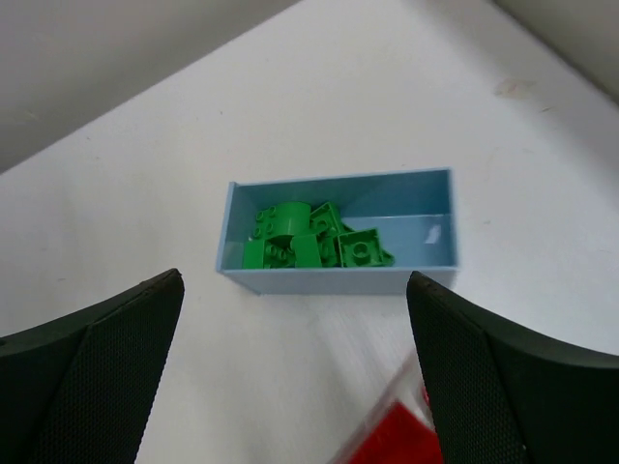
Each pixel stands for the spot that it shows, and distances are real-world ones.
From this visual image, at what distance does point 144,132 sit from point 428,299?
0.44m

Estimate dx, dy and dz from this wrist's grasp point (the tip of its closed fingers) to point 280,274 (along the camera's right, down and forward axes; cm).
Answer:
(-1.4, 0.9, 12.1)

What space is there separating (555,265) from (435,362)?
0.23m

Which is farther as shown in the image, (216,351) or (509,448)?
(216,351)

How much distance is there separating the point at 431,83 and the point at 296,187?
0.19 m

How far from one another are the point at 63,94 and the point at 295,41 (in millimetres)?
323

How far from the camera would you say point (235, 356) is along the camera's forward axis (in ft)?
1.06

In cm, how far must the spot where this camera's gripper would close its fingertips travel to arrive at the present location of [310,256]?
12.4

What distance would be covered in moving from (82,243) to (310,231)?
0.28 m

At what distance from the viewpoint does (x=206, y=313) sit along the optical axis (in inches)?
13.57

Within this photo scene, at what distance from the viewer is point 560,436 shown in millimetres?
61

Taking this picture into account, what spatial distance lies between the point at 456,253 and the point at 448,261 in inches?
2.40

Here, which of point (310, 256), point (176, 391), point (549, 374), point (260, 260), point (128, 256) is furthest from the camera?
point (128, 256)

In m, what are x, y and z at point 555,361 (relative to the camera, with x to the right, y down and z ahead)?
(0.043, 0.022, 0.065)

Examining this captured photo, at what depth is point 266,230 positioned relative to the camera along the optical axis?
31.5 centimetres

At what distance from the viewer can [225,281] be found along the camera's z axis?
35.2cm

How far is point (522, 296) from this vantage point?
0.28 metres

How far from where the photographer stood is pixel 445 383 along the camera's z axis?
107 millimetres

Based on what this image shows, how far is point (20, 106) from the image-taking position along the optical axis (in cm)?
49.7

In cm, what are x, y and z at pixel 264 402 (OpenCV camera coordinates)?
(-3.6, 13.2, 30.2)

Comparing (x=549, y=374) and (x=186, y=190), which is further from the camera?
(x=186, y=190)

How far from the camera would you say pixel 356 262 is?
289 mm

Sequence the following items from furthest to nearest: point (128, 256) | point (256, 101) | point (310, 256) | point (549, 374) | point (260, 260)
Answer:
1. point (256, 101)
2. point (128, 256)
3. point (260, 260)
4. point (310, 256)
5. point (549, 374)

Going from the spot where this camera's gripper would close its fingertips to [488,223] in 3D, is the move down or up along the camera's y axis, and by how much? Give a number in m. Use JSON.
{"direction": "up", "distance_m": 0.028}

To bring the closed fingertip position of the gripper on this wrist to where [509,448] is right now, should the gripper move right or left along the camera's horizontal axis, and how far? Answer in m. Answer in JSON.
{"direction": "right", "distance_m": 0.046}

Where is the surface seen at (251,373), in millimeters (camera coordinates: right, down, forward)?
(-48, 113, 314)

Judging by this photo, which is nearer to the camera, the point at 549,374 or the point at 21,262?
the point at 549,374
